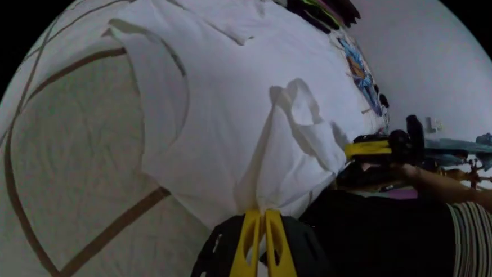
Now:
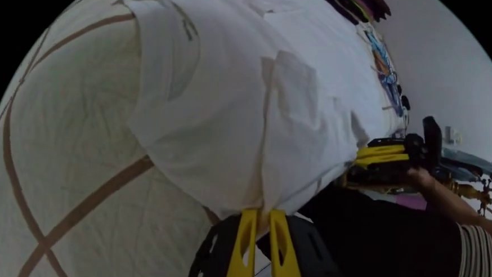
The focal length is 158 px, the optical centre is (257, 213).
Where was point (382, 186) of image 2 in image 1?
[372, 186]
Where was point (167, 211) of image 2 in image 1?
[180, 239]
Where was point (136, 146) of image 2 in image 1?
[146, 180]
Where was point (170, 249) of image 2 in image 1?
[185, 273]
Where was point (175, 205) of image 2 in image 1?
[187, 232]
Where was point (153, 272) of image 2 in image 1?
out of view
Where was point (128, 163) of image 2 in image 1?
[139, 197]
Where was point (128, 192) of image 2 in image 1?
[141, 224]
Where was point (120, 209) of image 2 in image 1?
[135, 240]
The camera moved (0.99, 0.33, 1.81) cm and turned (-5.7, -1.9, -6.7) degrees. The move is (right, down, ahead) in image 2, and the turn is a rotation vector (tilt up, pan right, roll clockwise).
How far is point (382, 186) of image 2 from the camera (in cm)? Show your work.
Match in image 1: (372, 186)
Lens distortion: too large to triangulate
Depth by eye ~ 97.8 cm
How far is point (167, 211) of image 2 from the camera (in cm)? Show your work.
Match in image 1: (180, 239)
Lens distortion: too large to triangulate
Depth by eye ~ 14.0 cm
